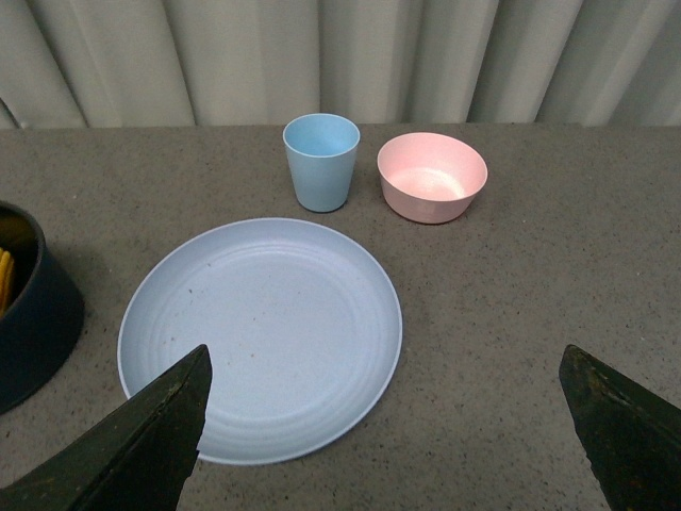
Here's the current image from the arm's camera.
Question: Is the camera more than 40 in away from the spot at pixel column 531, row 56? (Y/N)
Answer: N

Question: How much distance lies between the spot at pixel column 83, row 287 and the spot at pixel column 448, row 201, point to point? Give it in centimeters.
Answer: 35.7 cm

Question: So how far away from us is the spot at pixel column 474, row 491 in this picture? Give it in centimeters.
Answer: 28.9 cm

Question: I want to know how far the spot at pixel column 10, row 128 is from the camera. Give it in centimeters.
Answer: 55.7 cm

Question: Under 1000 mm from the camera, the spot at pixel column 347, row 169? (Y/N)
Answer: Y

